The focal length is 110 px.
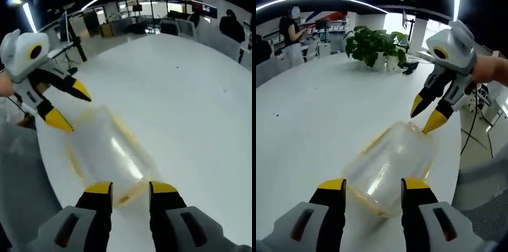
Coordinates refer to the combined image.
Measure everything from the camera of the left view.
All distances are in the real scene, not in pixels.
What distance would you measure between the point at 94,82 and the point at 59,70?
254mm

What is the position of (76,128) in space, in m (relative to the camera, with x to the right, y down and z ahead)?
(-0.143, 0.006, 0.299)

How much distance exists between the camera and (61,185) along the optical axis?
21.7 cm

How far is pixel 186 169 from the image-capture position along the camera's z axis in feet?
0.620

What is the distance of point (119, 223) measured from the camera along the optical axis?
0.157m

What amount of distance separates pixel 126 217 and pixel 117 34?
5109mm

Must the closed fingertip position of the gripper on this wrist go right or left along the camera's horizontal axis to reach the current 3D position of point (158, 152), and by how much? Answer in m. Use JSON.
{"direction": "right", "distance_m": 0.053}

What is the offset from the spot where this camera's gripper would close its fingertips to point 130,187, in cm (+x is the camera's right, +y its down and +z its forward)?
(-0.7, 6.2, 6.9)

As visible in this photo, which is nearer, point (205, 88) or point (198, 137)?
point (198, 137)

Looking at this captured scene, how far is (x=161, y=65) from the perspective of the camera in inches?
15.46

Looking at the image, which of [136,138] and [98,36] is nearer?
[136,138]

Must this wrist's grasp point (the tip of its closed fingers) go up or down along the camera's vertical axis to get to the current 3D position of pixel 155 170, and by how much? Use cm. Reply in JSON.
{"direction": "down", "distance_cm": 2.9}

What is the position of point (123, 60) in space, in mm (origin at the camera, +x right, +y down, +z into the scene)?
(-13, -312, 465)

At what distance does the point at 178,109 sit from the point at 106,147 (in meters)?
0.204

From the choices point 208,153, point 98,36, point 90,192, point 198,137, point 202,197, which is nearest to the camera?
point 90,192

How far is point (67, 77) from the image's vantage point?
172 mm

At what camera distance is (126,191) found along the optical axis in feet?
0.628

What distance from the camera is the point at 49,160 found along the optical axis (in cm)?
26.0

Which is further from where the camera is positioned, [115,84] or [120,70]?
[120,70]

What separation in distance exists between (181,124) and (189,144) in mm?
55

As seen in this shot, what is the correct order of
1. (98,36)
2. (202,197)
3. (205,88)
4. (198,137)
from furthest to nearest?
(98,36) > (205,88) > (198,137) > (202,197)

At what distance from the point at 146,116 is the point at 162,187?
0.203 m

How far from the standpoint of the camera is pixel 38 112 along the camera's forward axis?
13.0 cm

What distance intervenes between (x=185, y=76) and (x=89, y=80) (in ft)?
1.242

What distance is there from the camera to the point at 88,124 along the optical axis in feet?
0.973

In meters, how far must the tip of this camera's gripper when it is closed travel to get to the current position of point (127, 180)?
0.093

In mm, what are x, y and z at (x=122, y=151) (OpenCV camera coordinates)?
(-9, 56, 239)
